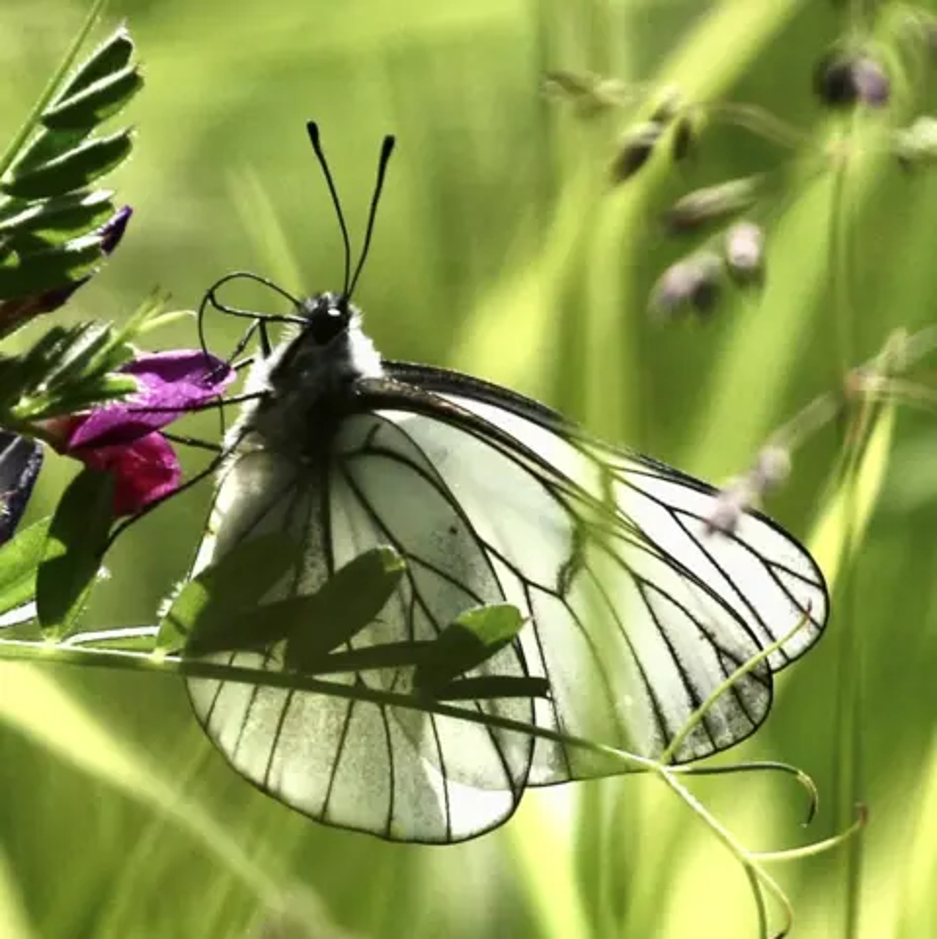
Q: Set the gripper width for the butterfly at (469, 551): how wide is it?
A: 4.3 centimeters.
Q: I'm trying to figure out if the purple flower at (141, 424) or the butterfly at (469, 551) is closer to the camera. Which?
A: The purple flower.
